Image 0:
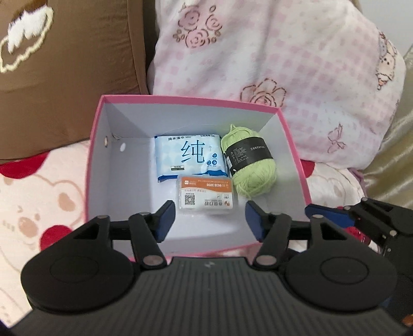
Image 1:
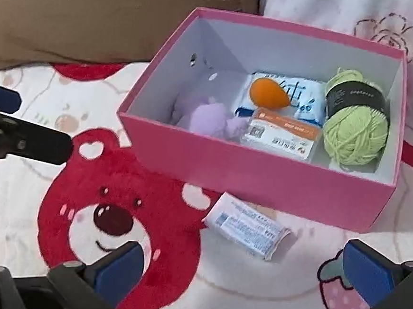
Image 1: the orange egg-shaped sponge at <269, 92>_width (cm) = 4.9
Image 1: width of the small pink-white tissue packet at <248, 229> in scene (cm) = 4.3
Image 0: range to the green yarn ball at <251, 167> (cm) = 29.2
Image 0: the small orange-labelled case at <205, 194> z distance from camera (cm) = 28.5
